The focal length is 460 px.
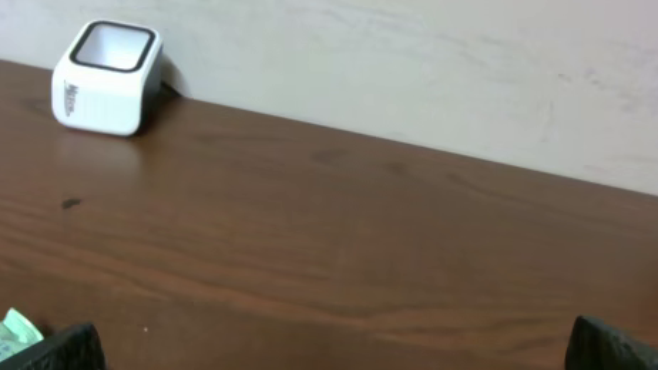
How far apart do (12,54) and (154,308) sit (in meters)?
0.48

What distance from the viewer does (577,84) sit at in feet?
1.89

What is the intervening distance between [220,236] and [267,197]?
7.8 cm

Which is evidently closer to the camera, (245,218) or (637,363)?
(637,363)

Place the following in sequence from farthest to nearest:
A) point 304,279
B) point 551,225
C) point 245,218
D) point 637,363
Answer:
point 551,225 → point 245,218 → point 304,279 → point 637,363

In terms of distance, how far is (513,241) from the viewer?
1.525 ft

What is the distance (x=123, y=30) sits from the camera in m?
0.52

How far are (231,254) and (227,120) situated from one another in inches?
10.08

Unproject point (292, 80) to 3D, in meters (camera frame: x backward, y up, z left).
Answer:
(-0.592, 0.133, 0.046)

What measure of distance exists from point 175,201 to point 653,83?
579mm

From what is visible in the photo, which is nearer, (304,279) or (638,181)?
(304,279)

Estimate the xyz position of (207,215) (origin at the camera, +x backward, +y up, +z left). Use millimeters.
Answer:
(-400, -27, 106)

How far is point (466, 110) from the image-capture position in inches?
23.60

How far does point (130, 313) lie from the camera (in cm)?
29.4

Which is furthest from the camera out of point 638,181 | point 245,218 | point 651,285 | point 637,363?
point 638,181

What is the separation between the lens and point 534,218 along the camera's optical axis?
516 mm

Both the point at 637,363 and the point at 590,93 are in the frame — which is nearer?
the point at 637,363

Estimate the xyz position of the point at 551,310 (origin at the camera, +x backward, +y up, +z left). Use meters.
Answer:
(-0.383, -0.105, -0.186)

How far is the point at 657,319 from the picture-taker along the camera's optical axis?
40.3 cm

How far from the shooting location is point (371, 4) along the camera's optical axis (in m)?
0.54

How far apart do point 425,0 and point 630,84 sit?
28.0 centimetres

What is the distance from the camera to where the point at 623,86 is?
57.5 centimetres

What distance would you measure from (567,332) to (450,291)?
9.6 cm
